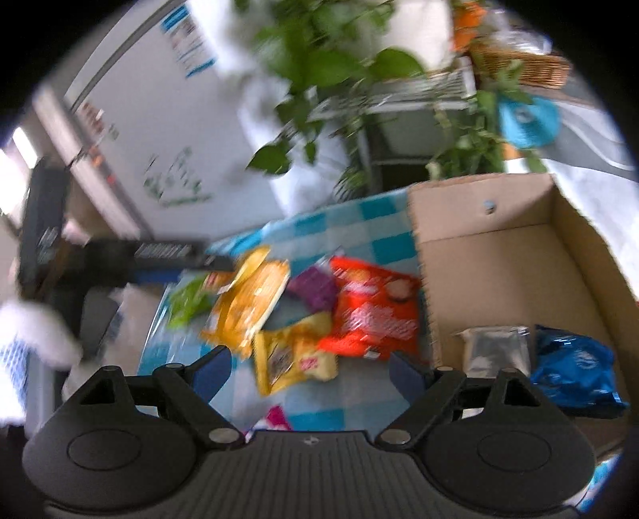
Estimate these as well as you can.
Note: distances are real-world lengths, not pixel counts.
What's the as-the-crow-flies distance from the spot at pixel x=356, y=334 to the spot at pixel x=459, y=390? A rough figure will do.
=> 16 centimetres
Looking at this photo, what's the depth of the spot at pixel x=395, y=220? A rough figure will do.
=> 42 centimetres
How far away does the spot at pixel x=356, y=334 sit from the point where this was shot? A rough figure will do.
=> 24 centimetres
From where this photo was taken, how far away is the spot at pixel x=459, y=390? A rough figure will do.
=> 7 centimetres
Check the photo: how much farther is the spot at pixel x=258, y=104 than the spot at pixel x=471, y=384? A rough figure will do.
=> 32 centimetres
